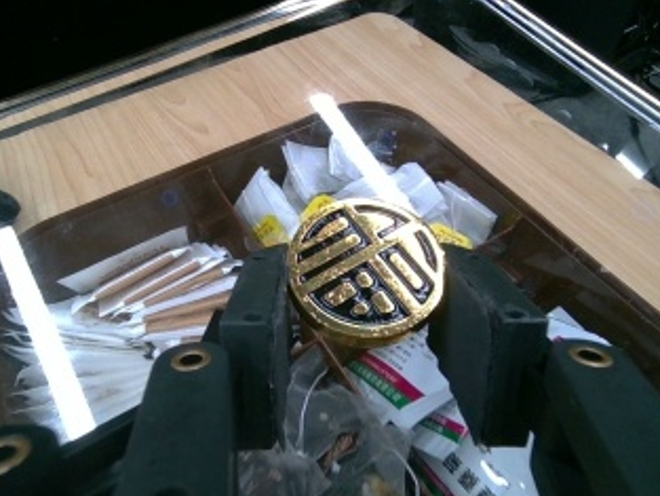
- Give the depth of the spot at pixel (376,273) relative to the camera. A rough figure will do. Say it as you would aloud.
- nine centimetres
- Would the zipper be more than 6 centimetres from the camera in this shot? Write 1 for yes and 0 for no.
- not in view
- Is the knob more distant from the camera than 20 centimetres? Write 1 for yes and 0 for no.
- 0
